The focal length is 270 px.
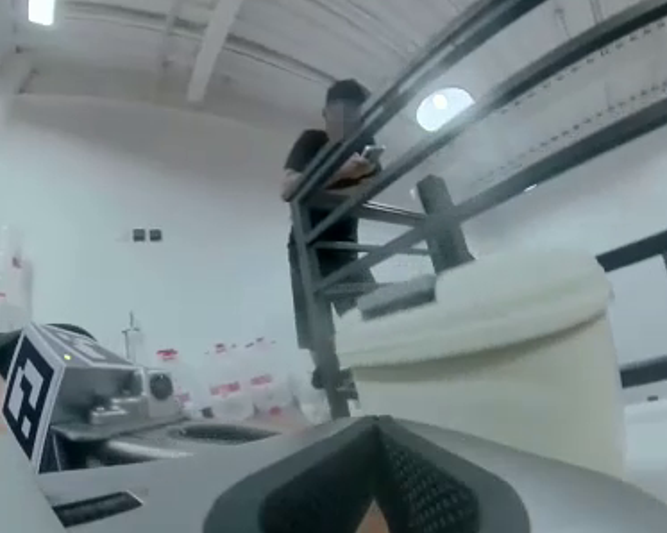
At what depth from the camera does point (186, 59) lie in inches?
93.01

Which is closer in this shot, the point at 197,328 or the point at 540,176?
the point at 540,176

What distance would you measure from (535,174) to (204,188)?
2.708 meters

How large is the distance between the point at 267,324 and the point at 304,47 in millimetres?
2903

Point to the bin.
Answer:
(496, 353)

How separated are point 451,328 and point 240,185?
2.893 meters

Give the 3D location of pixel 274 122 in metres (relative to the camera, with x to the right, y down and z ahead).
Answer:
(-0.778, -1.807, 3.231)

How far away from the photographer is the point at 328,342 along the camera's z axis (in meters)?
0.996

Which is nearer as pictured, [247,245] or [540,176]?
[540,176]

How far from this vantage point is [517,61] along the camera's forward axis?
2701 mm

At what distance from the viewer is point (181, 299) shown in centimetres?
206.8

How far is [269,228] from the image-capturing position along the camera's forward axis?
2696mm

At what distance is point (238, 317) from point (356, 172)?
1622 mm

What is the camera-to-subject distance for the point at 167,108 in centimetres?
254.5

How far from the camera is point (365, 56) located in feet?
8.947

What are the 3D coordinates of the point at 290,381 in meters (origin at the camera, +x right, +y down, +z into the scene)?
(-0.372, 0.947, 2.144)

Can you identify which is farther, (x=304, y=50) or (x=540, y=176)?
(x=304, y=50)

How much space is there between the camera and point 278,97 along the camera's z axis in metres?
3.147
